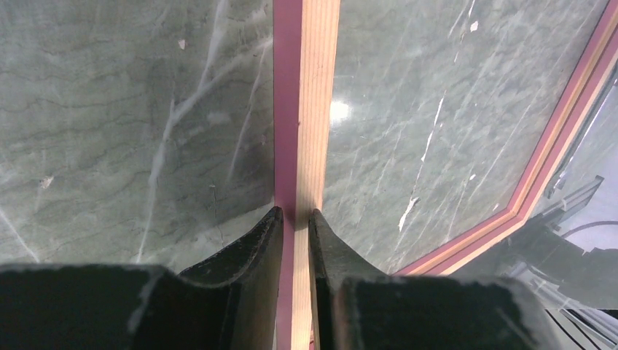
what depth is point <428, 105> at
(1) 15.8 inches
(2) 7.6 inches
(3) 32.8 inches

2

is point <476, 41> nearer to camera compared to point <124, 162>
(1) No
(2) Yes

1

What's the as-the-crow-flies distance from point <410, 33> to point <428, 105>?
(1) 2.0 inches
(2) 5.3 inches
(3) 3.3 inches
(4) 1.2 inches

1

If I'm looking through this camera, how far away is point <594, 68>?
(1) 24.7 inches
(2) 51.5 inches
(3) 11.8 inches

3

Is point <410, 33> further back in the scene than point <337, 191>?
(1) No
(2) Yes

1

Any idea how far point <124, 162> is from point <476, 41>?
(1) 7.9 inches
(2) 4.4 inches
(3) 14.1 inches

1

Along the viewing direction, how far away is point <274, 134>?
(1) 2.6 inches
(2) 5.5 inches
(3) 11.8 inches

2

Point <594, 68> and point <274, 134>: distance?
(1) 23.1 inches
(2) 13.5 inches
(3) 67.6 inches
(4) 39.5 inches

2

